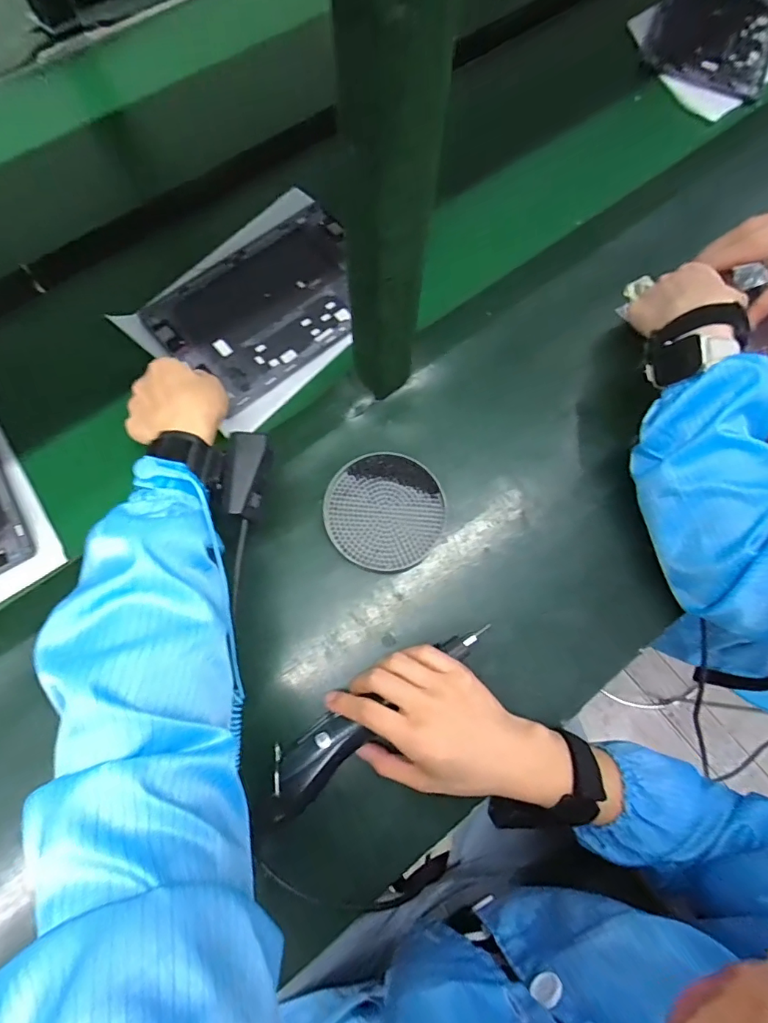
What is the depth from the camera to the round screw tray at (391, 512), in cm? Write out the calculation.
Edges: (322, 512), (446, 512)
Physical size across the line of sight: about 12.0 cm
Size in pixels = 446 - 322 = 124 px
Focal length: about 480 px
Depth = focal length * physical size / size in pixels = 480 * 12.0 / 124 = 46.5 cm
